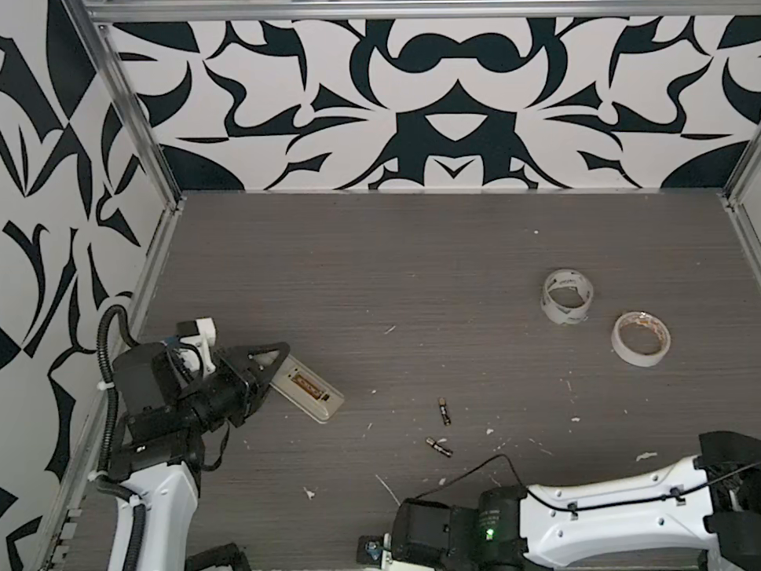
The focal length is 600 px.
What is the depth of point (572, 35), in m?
1.015
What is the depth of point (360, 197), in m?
1.227
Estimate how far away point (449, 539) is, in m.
0.600
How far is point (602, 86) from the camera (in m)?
1.084
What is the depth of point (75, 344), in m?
0.957
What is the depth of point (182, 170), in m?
1.226
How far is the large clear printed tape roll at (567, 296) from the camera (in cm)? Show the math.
Real span: about 10.3 cm
Edge pixels: (547, 275), (587, 316)
Apparent span = sqrt((587 - 547)^2 + (316 - 275)^2) = 57 px
Depth = focal length * real span / apparent span = 600 * 10.3 / 57 = 108.4 cm
